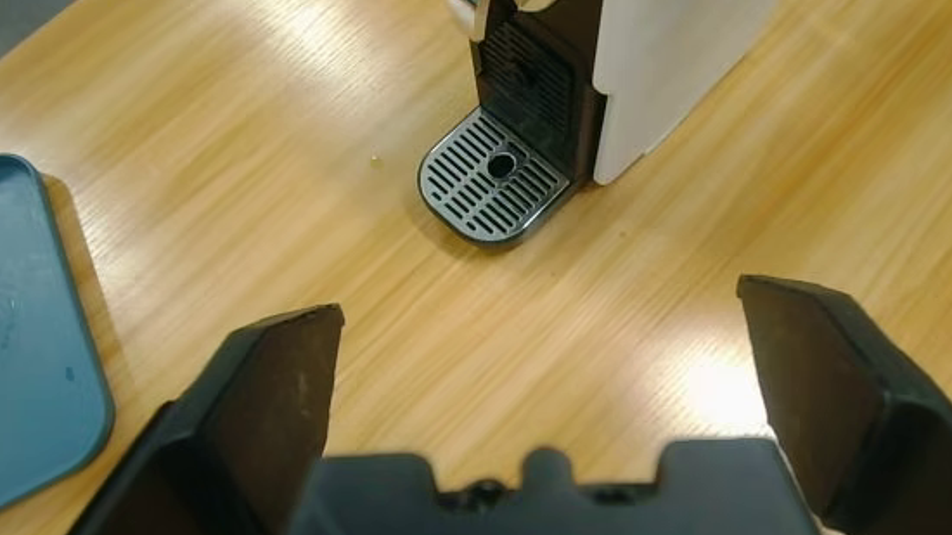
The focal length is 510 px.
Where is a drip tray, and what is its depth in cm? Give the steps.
Position in the image: (485, 186)
Edges: (440, 143), (535, 224)
Size in the image = √((535 - 440)² + (224 - 143)²) = 125 px
Actual size ≈ 8.3 cm
Depth = focal length · actual size / size in the image = 510 · 8.3 / 125 = 33.9 cm
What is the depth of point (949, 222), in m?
0.355
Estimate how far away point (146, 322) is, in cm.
33.1
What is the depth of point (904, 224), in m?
0.354
